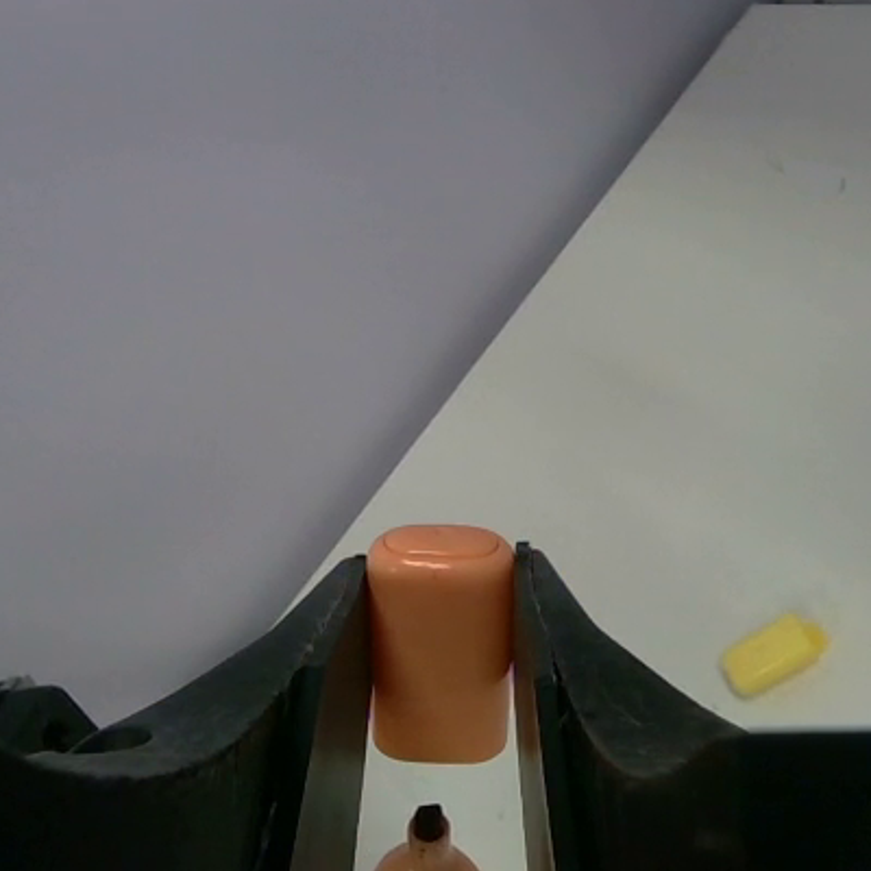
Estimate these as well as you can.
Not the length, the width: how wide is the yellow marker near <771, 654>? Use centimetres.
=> 2.3cm
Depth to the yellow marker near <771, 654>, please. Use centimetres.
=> 37.7cm
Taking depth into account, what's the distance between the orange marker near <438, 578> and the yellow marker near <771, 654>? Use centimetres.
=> 28.9cm
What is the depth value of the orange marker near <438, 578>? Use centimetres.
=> 13.1cm
